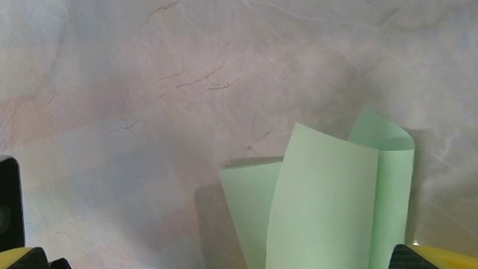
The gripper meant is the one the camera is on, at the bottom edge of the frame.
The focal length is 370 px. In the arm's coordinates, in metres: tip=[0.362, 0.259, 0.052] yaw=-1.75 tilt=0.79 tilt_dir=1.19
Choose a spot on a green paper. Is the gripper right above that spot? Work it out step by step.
Green paper: pixel (249, 185)
Where the gripper would land: (273, 227)
Error right in the picture ≈ -0.024 m
Error up in the picture ≈ -0.001 m
Picture right, in the arm's axes = (cos(yaw), sin(yaw)) = (cos(-1.75), sin(-1.75)) = (-0.178, -0.984)
Picture up, in the arm's axes = (-sin(yaw), cos(yaw)) = (0.984, -0.178)
Move = error right * picture right + error up * picture up = -0.024 * (-0.178, -0.984) + (-0.001) * (0.984, -0.178) = (0.003, 0.024) m
New position = tip + move = (0.362, 0.259) + (0.003, 0.024) = (0.365, 0.283) m
Distance to move = sqrt(0.003^2 + 0.024^2) = 0.024 m
Lined up (within 0.02 m)? 0.024 >= 0.02, so no
